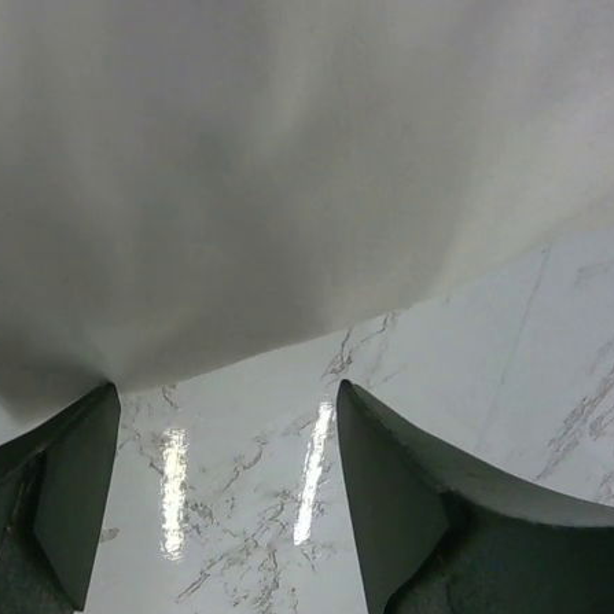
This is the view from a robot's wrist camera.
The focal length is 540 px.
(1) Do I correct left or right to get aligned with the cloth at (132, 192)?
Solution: Left.
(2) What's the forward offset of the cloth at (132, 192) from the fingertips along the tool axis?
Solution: About 0.034 m.
